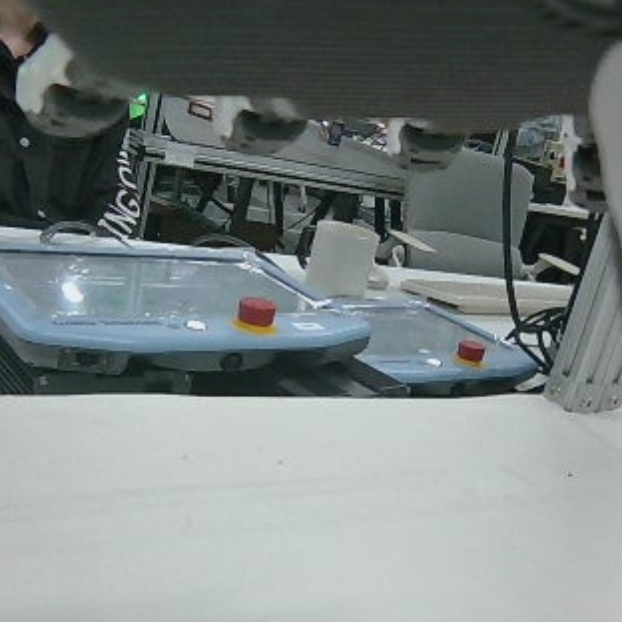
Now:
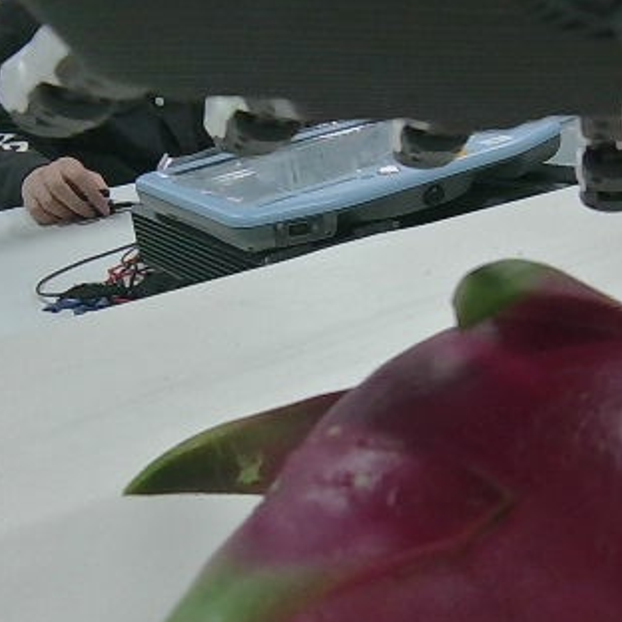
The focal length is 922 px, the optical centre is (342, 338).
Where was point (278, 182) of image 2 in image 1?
[83, 305]
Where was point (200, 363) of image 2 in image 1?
out of view
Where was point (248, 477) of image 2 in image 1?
out of view
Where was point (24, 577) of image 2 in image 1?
out of view
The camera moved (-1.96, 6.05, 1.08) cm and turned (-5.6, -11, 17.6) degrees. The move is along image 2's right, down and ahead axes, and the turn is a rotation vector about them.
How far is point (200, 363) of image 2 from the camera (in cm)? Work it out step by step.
In image 1: out of view, so can't triangulate
Depth ≈ 43.0 cm
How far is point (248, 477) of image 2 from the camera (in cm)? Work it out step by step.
In image 1: out of view, so can't triangulate
Depth ≈ 21.2 cm
